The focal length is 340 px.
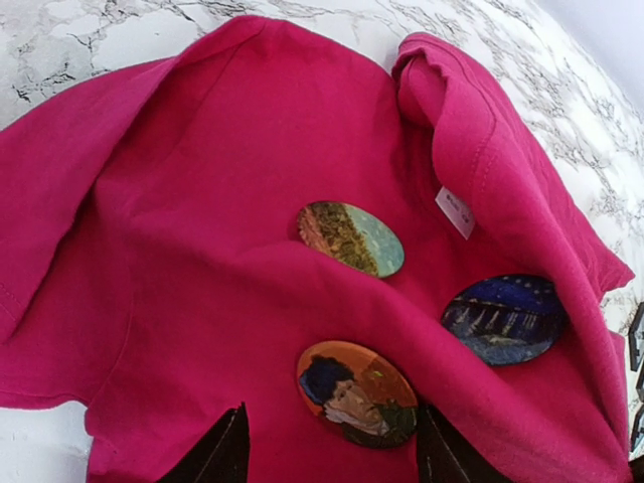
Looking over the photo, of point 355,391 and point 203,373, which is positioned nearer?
point 355,391

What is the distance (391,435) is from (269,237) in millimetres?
90

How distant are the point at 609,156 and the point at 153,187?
45.9 cm

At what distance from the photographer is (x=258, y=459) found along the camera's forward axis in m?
0.13

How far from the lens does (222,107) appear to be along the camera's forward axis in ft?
0.46

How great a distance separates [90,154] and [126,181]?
21 millimetres

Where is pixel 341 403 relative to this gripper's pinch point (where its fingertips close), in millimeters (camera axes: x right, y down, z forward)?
(3, -1, 13)

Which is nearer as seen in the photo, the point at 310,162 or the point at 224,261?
the point at 224,261

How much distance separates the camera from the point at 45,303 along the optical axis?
0.11 m

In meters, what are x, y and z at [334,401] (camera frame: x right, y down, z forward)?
(0.002, 0.052, 0.107)

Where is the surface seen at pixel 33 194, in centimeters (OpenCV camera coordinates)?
(-12.4, -2.3, 10.5)

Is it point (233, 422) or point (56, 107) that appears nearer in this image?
point (233, 422)

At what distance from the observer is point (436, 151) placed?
12.1 centimetres

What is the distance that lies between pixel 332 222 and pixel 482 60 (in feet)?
0.65

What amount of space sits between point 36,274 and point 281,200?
113 mm

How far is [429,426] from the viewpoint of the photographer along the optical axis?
0.08 metres

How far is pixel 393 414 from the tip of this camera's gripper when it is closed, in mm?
20

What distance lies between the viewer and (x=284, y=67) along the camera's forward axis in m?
0.15

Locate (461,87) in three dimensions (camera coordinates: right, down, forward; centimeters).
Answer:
(5.8, -7.1, 13.0)

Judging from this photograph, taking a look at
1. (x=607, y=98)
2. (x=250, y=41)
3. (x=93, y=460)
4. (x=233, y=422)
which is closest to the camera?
(x=233, y=422)

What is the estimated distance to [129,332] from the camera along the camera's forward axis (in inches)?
4.68

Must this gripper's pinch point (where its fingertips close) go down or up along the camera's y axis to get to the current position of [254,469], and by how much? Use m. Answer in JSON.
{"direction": "down", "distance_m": 0.045}

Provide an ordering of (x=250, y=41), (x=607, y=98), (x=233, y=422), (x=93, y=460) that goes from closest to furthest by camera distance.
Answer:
(x=233, y=422), (x=93, y=460), (x=250, y=41), (x=607, y=98)

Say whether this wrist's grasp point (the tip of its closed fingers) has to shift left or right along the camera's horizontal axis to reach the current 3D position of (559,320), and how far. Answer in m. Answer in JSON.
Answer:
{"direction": "right", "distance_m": 0.078}

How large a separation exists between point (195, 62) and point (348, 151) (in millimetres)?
85

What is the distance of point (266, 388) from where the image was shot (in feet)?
0.44

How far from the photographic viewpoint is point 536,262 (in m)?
0.10
